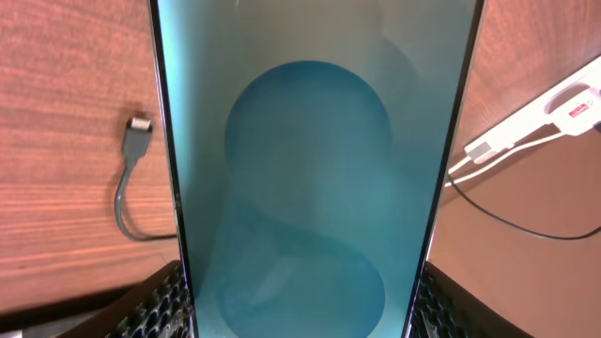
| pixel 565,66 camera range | 32.4 cm |
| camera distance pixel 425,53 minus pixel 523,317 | -62.4 cm |
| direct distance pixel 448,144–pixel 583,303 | 82.5 cm |
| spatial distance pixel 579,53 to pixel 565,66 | 1.7 cm |
